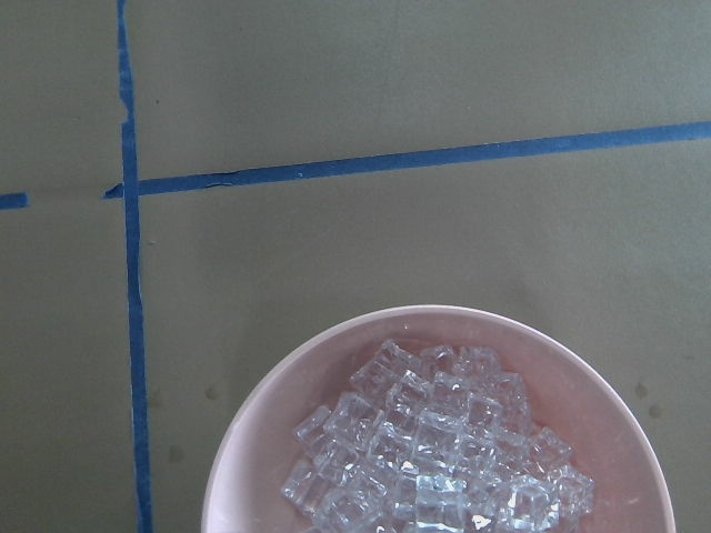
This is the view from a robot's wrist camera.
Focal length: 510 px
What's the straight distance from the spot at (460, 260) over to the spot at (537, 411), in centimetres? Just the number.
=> 10.1
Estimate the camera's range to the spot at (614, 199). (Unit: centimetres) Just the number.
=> 32.5
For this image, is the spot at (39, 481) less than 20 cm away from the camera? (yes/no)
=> No
